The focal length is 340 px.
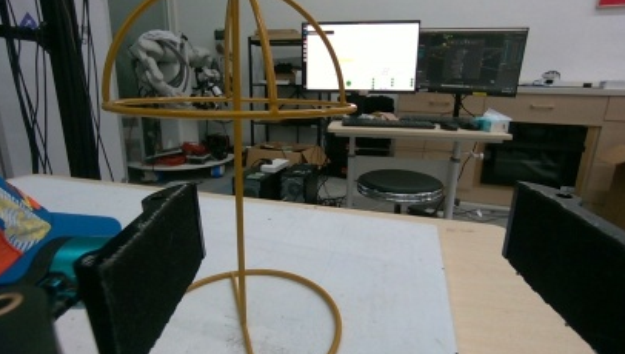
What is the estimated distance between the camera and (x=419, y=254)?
393mm

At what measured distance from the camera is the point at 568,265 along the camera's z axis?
0.07 meters

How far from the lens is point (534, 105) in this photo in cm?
218.0

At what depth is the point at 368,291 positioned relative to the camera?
0.32 metres

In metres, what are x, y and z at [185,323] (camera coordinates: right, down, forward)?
(-0.104, 0.120, 0.273)

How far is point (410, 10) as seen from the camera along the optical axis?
9.140ft

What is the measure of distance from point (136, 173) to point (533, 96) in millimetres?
2997

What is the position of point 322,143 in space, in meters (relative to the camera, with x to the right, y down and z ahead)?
(0.094, -0.309, 3.138)

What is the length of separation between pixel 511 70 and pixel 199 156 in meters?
2.43

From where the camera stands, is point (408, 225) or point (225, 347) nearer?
point (225, 347)

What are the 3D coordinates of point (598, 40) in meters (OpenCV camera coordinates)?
(2.097, -1.001, 2.415)

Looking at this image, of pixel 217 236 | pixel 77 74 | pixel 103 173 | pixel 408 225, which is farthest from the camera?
pixel 103 173

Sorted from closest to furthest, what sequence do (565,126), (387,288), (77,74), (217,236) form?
1. (387,288)
2. (217,236)
3. (77,74)
4. (565,126)

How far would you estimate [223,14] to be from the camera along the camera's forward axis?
10.935 feet

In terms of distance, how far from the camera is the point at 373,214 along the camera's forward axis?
513 mm

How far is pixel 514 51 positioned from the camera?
5.145ft

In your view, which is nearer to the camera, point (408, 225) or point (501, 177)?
point (408, 225)

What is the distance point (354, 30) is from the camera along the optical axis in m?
1.71

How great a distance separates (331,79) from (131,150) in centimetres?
190.0

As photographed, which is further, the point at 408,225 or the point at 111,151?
the point at 111,151

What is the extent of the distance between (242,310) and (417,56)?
1702 mm

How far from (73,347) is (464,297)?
339mm

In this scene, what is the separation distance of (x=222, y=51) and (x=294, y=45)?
0.79m
